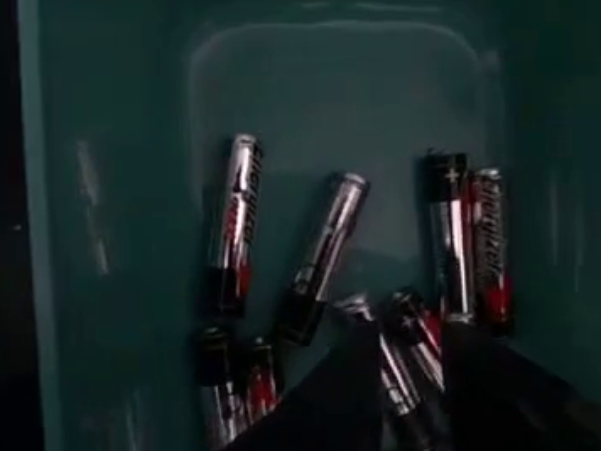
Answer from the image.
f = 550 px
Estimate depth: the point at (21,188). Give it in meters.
Close to 0.137 meters.
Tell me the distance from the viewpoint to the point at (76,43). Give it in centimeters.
Roughly 9.9 centimeters.
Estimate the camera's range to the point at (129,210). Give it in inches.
Its depth is about 4.7 inches.
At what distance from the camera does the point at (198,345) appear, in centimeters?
Looks like 13.1 centimeters.
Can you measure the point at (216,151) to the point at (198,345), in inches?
Somewhere around 1.8 inches.
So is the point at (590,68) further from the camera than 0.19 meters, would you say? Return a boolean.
false
